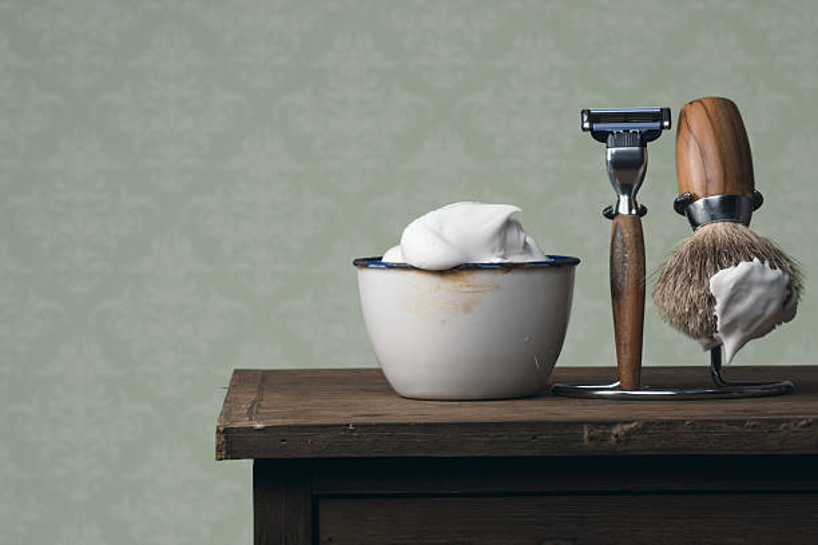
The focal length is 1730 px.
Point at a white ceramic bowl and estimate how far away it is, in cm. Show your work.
Pixel: (467, 325)
Opposite edges: (368, 327), (566, 322)
Apparent span = √((566 − 368)² + (327 − 322)²) = 198 px
Actual span ≈ 9.2 cm
Distance from the camera = focal length × actual span ÷ apparent span = 1730 × 9.2 ÷ 198 = 80.4 cm
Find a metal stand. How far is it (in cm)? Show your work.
Pixel: (679, 394)
Opposite edges: (551, 392), (791, 384)
Apparent span = √((791 − 551)² + (392 − 384)²) = 240 px
Actual span ≈ 11.5 cm
Distance from the camera = focal length × actual span ÷ apparent span = 1730 × 11.5 ÷ 240 = 82.9 cm
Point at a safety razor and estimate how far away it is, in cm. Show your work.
Pixel: (627, 223)
Opposite edges: (627, 111), (627, 389)
Apparent span = 389 − 111 = 278 px
Actual span ≈ 13.4 cm
Distance from the camera = focal length × actual span ÷ apparent span = 1730 × 13.4 ÷ 278 = 83.4 cm
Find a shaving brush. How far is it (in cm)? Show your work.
Pixel: (714, 218)
Opposite edges: (706, 346), (719, 98)
Apparent span = √((719 − 706)² + (346 − 98)²) = 248 px
Actual span ≈ 11.8 cm
Distance from the camera = focal length × actual span ÷ apparent span = 1730 × 11.8 ÷ 248 = 82.3 cm
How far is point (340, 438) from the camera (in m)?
0.742
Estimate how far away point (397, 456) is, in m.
0.744
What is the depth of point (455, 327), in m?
0.798
